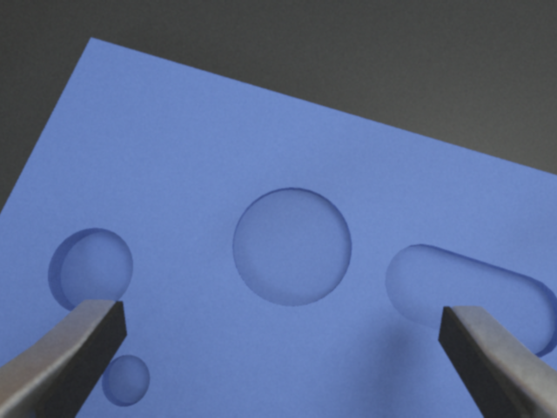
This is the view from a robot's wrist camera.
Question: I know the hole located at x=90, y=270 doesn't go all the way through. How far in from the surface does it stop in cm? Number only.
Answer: 0.7

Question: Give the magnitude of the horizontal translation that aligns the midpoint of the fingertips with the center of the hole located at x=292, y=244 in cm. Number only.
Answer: 2.3

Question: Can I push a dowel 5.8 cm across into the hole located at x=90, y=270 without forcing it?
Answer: No.

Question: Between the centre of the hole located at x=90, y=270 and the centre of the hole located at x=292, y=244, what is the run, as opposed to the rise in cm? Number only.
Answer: 6.5

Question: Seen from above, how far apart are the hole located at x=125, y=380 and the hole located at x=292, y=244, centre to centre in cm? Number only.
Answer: 6.5

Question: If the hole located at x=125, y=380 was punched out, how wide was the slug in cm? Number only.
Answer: 1.5

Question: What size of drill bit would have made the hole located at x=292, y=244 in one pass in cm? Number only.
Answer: 3.9

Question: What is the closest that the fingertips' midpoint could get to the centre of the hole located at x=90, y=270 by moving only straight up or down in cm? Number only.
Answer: 6.4

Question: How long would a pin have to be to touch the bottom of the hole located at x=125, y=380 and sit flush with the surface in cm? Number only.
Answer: 0.4

